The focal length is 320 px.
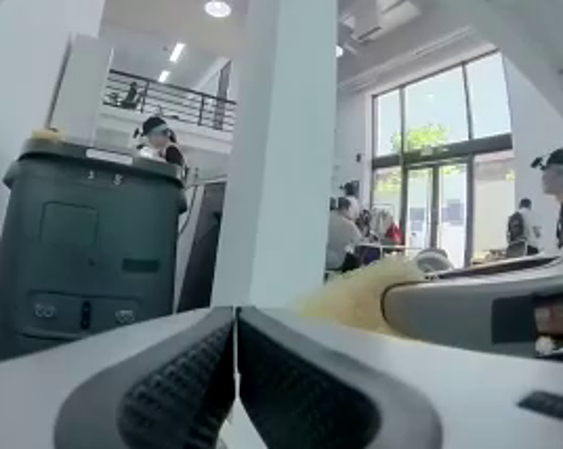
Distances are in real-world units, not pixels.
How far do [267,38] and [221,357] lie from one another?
865mm

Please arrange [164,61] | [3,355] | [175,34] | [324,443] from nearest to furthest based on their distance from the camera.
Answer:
[324,443] < [3,355] < [175,34] < [164,61]

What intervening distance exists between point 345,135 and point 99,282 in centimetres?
621.4

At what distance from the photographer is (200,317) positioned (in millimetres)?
103

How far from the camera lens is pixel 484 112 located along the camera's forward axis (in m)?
5.058

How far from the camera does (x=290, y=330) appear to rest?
0.320 ft

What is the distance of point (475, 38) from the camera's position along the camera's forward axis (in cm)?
473.8

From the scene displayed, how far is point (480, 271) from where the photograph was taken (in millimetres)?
188

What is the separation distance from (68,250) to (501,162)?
610.1 centimetres

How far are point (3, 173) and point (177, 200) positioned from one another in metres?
0.737

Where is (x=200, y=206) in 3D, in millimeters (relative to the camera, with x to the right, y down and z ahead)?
(-338, -69, 1310)

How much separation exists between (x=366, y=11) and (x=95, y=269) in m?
5.520

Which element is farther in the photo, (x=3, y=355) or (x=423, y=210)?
(x=423, y=210)

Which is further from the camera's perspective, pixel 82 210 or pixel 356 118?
pixel 356 118

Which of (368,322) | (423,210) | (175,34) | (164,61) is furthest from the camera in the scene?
(423,210)

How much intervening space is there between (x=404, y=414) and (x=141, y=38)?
583.2cm

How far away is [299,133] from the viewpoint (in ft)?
2.539

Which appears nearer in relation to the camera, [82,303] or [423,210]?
[82,303]

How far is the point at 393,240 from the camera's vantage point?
5.600 metres

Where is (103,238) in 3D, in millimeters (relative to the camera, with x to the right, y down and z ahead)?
(-497, 55, 823)

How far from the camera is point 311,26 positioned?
2.578ft

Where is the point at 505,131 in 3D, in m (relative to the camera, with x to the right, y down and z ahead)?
(3.825, -1.390, 4.772)

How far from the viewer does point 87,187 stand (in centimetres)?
78.5
